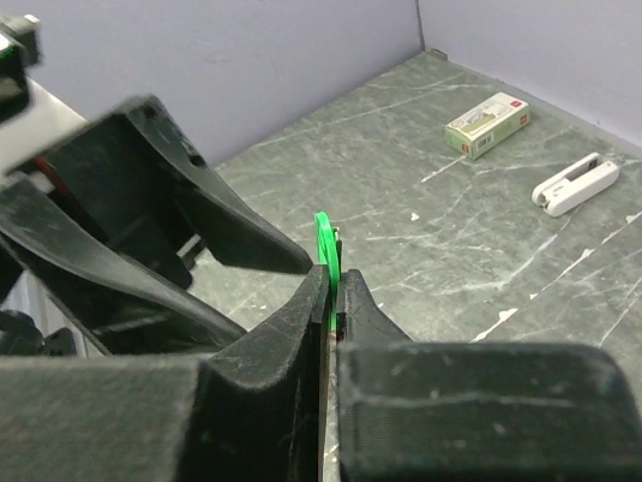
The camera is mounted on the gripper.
Input: how wide the green-and-white cardboard box at 474,132 is?
Output: 2.4 inches
Input: Need depth of the green-and-white cardboard box at 474,132 from the camera.
Output: 25.5 inches
Input: What's your best estimate of how long the green-and-white cardboard box at 474,132 is?
Output: 4.7 inches
